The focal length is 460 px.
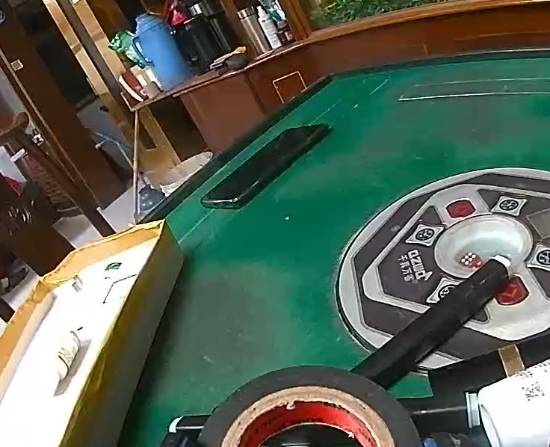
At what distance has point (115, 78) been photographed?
2.149m

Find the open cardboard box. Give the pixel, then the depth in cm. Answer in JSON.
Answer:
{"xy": [131, 297], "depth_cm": 31.7}

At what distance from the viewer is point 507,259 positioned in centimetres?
24.0

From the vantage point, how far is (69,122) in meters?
3.466

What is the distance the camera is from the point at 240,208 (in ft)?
1.508

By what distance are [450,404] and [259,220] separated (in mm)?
280

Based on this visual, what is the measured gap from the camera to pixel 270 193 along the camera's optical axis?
46.1 centimetres

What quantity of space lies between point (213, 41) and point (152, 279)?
1.579 meters

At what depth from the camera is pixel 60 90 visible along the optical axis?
3457 mm

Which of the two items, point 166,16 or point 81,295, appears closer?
point 81,295

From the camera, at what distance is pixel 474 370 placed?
6.80 inches

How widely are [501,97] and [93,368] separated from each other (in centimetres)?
44.6

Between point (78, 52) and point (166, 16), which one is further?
point (78, 52)

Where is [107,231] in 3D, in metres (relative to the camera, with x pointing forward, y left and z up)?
(1.118, 0.425, -0.007)

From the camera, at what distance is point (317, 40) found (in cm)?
144.0

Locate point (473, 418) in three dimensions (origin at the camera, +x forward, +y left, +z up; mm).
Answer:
(152, -76, -72)

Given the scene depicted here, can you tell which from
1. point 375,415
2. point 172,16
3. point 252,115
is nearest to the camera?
point 375,415

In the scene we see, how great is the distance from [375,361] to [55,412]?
255 mm
